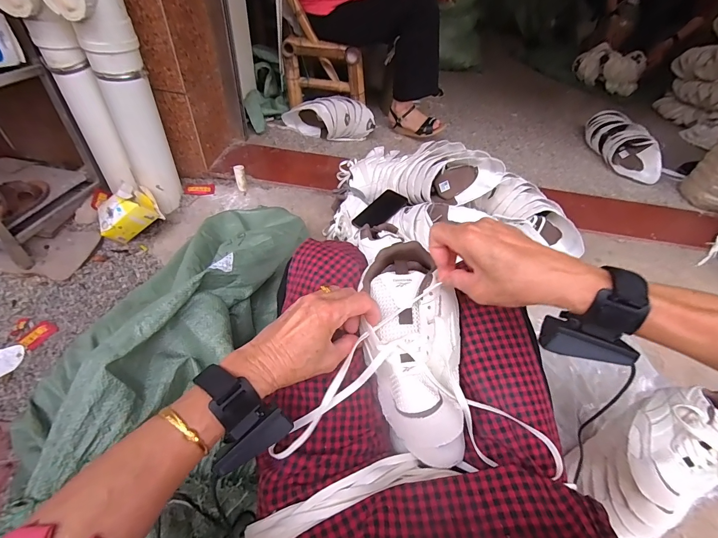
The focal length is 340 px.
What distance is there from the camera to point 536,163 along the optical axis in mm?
1323

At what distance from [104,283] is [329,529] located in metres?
0.919

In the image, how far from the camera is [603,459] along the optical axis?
631mm

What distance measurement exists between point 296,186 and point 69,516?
0.999m

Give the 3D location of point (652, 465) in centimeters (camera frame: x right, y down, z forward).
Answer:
(46.6, 31.2, 54.2)

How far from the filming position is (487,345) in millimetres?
405

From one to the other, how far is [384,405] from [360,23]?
144.3 centimetres

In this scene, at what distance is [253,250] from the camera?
0.599 meters

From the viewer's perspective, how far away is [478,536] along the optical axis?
0.942 feet

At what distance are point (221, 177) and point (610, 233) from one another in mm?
1269

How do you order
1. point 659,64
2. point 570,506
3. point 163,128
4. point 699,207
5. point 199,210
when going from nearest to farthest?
point 570,506, point 163,128, point 199,210, point 699,207, point 659,64

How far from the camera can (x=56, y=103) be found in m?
0.906

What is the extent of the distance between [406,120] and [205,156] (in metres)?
0.739

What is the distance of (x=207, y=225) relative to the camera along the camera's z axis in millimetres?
837

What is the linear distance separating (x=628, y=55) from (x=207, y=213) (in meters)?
2.195

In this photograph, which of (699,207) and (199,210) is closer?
(199,210)

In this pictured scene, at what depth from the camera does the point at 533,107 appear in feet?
5.442

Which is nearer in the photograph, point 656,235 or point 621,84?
point 656,235

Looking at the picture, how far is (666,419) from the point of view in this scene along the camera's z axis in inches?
22.24

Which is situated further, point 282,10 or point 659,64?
point 659,64

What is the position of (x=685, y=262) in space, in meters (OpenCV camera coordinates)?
(1.023, -0.022, 1.067)

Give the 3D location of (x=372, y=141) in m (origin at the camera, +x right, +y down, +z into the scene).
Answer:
(0.052, -0.499, 1.331)

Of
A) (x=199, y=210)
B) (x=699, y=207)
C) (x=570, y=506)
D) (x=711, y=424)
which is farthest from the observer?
(x=699, y=207)
